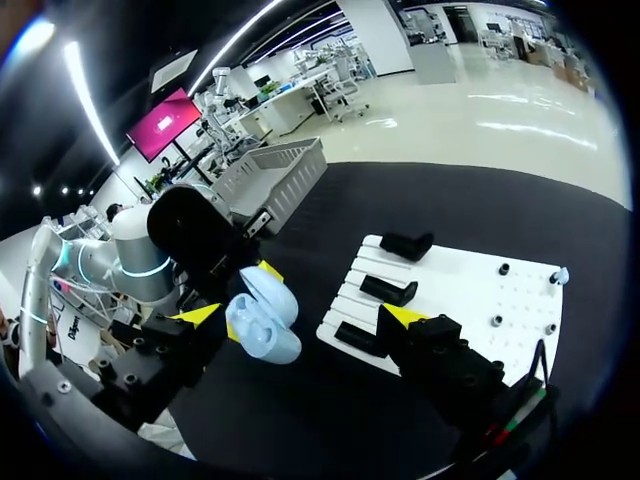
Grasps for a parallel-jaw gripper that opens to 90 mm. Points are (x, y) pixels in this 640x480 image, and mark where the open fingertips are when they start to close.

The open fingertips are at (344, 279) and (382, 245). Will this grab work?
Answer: No

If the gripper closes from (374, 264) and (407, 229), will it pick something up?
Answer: Yes

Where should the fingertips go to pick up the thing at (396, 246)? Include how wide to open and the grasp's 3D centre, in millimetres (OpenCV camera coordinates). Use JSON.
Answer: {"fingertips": [[402, 267], [412, 235]], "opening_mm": 47, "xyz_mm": [122, 21, 241]}

